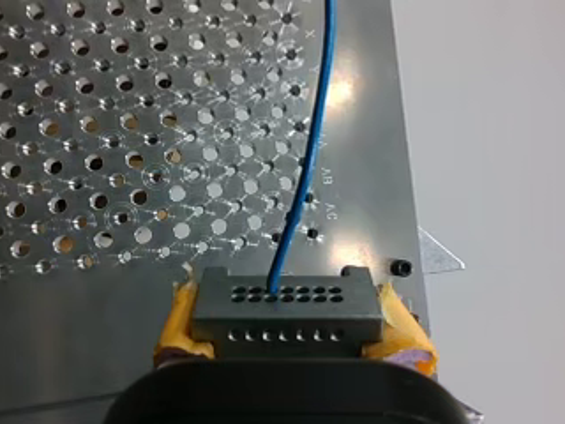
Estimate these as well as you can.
What depth would a depth sensor at the camera report for the perforated tabletop near 36,133 in meters? No need to be exact. Answer: 0.27 metres
What depth would a depth sensor at the camera report for the surface at 331,131 in meters? No need to be exact. Answer: 0.30 metres
i need the depth for the surface at 165,262
[meters] No need to be exact. Answer: 0.28 metres
